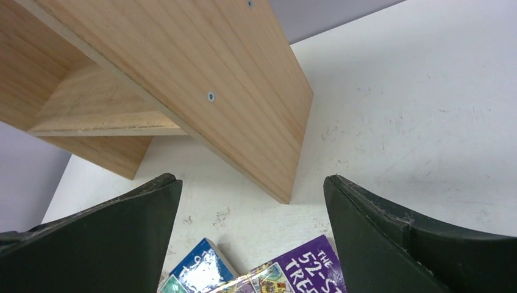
- If the gripper needs to retreat from the purple book at (304, 271), does it go right or left from the camera's viewpoint?
- left
- Scanning the image from left to right, is the purple book at (304, 271) passed before the blue book at (203, 271)?
- no
